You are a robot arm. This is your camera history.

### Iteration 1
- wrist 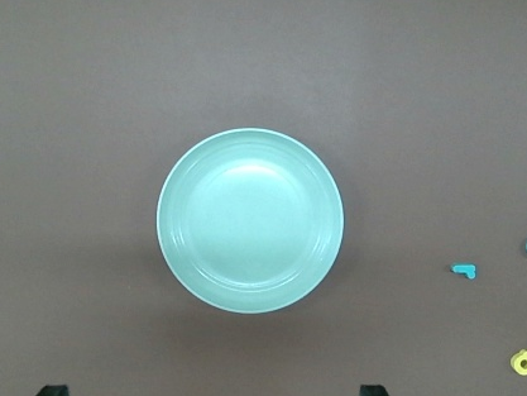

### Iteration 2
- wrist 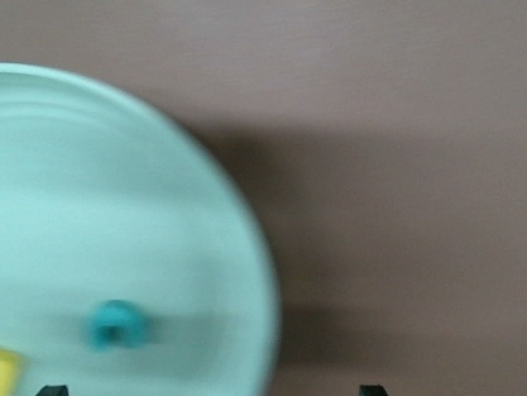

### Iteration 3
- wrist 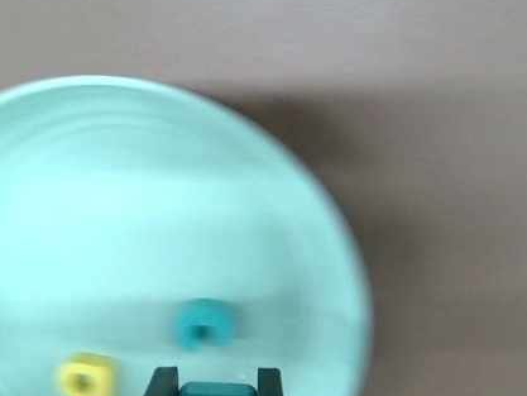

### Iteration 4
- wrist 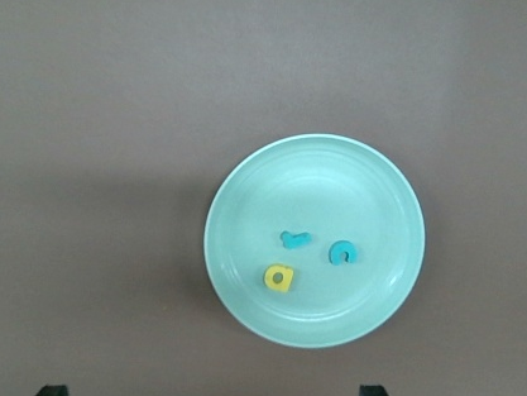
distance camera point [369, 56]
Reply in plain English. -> 0.439 meters or so.
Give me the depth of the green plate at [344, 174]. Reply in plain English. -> Depth: 0.449 meters.
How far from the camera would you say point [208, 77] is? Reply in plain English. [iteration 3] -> Roughly 0.191 meters from the viewpoint.
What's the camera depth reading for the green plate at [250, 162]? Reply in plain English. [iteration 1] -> Its depth is about 0.533 meters.
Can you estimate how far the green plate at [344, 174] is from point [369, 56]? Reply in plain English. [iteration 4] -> It's about 0.106 meters.
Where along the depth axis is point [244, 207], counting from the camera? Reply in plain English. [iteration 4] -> About 0.447 meters from the camera.
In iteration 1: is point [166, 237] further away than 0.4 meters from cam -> yes
